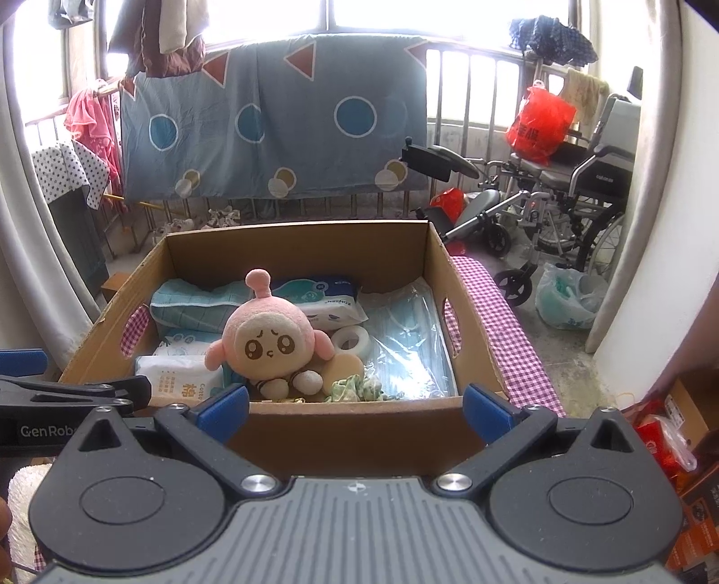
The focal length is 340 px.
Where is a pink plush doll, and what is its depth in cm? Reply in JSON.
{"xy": [267, 337], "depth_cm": 30.2}
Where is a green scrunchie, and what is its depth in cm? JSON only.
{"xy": [354, 389], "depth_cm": 28.0}
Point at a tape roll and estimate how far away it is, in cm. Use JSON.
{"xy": [352, 337], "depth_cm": 37.6}
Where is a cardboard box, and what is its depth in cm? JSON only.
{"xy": [296, 244], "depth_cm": 41.2}
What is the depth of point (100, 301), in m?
1.188
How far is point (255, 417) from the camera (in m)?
0.190
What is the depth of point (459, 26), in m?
1.193
